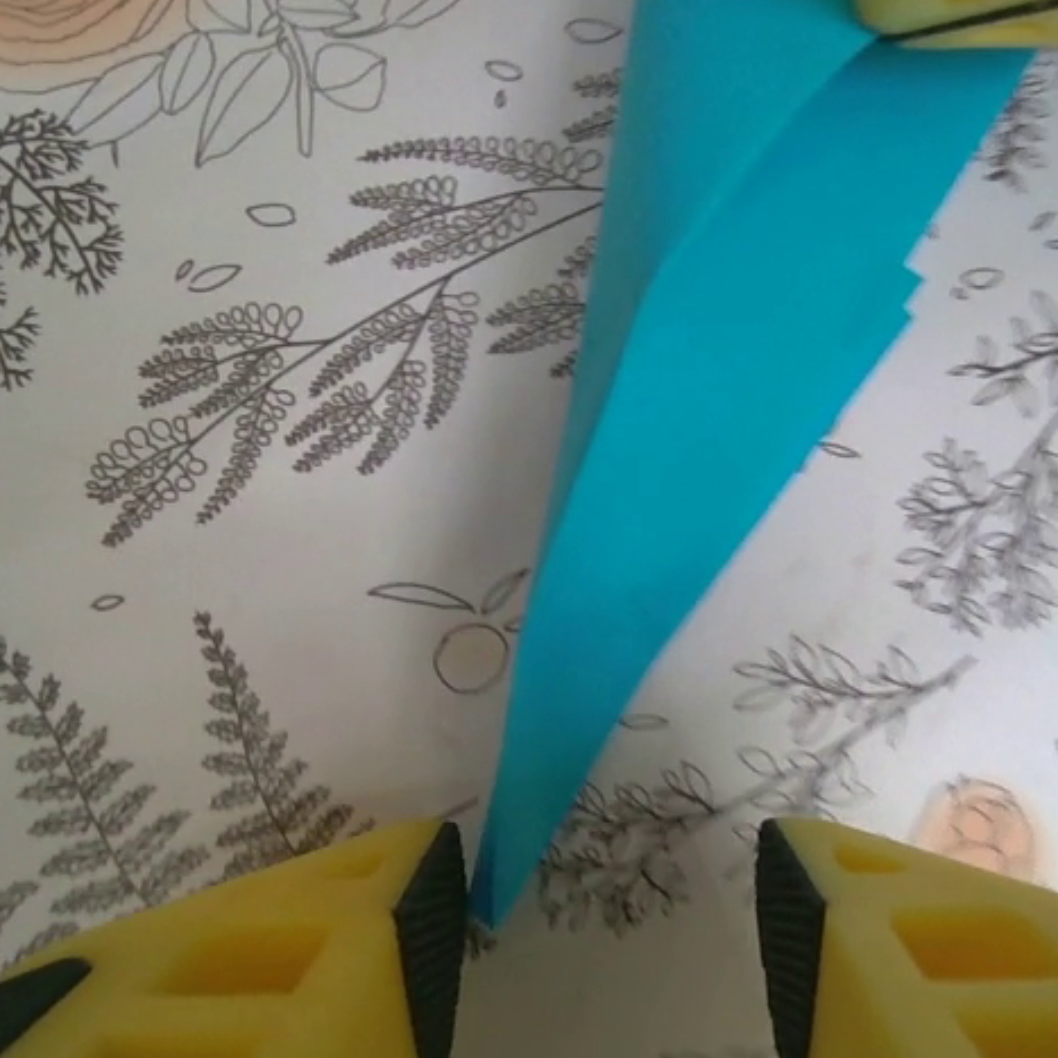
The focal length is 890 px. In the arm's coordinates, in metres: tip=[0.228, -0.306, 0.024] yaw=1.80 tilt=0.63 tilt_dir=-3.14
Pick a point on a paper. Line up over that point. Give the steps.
Paper: at (712, 374)
Spot straight below the gripper: (599, 842)
Error right in the picture ≈ 0.014 m
Error up in the picture ≈ 0.055 m
Picture right, in the arm's axes = (cos(yaw), sin(yaw)) = (cos(1.80), sin(1.80)) = (-0.227, 0.974)
Picture up, in the arm's axes = (-sin(yaw), cos(yaw)) = (-0.974, -0.227)
Move = error right × picture right + error up × picture up = 0.014 × (-0.227, 0.974) + 0.055 × (-0.974, -0.227) = (-0.057, 0.001) m
Target = tip + move = (0.228, -0.306) + (-0.057, 0.001) = (0.171, -0.305) m
Length of the move = √((-0.057)² + 0.001²) = 0.057 m
Lined up before the move (within 0.02 m)? 0.057 ≥ 0.02, so no
